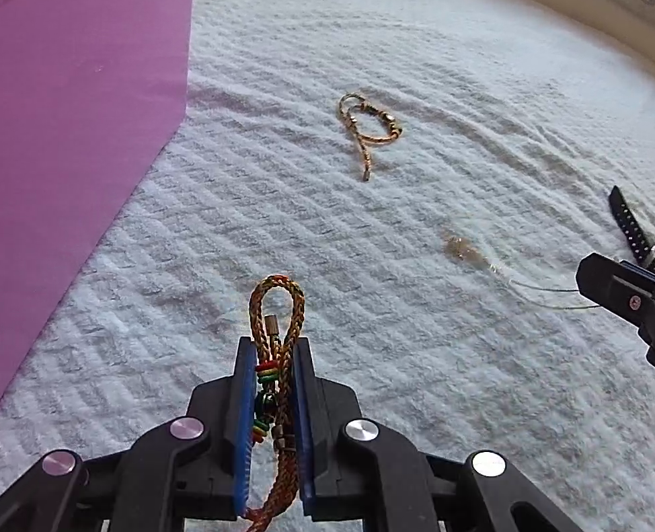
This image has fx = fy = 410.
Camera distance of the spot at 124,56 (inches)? about 6.1 inches
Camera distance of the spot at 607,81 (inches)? about 22.9 inches
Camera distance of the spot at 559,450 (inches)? about 6.9 inches
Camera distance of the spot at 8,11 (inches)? about 2.9 inches
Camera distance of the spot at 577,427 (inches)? about 7.2 inches
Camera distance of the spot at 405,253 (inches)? about 9.3 inches
